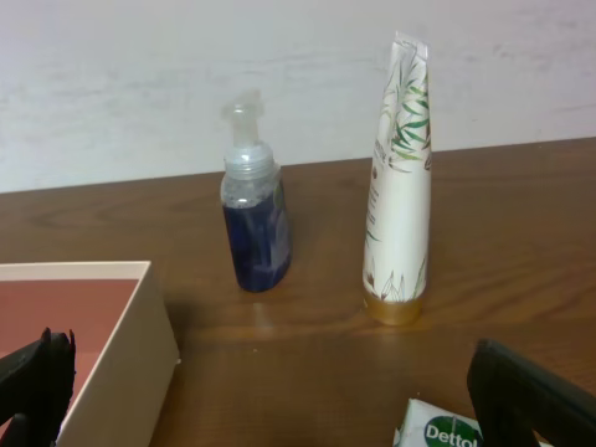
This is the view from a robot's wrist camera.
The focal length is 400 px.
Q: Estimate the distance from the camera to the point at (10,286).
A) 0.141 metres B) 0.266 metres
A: B
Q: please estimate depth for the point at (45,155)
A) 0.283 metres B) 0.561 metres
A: B
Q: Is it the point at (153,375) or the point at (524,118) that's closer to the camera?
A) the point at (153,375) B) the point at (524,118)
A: A
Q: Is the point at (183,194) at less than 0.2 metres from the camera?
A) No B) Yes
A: A
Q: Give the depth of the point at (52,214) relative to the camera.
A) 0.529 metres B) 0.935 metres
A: A
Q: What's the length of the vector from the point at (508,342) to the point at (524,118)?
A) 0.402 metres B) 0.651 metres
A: A
